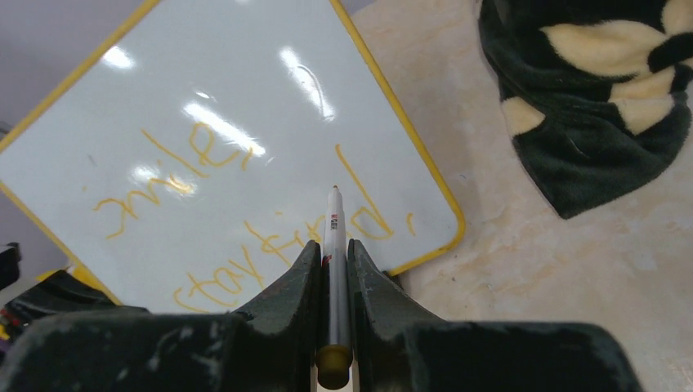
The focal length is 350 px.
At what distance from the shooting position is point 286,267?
321 mm

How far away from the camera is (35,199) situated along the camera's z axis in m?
0.33

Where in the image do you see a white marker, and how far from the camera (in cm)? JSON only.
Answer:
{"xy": [333, 221], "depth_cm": 16.5}

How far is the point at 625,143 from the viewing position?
0.882 ft

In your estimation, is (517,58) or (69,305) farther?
(69,305)

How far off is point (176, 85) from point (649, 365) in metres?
0.38

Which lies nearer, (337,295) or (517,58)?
(337,295)

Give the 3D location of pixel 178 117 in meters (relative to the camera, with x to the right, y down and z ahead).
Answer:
(-0.131, -0.063, 0.274)

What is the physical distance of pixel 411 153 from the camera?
0.26 metres

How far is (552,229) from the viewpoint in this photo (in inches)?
11.24

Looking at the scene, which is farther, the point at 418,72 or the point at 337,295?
the point at 418,72

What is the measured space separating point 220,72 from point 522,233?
0.890ft

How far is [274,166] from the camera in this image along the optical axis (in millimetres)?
281

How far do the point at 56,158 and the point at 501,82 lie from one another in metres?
0.42

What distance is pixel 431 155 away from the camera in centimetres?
37.2

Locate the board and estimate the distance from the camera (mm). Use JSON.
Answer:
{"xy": [246, 98], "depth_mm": 261}

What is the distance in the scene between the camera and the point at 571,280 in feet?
0.87

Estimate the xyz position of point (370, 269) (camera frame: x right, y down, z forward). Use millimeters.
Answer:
(7, 22, 107)

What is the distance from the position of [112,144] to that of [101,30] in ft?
1.38
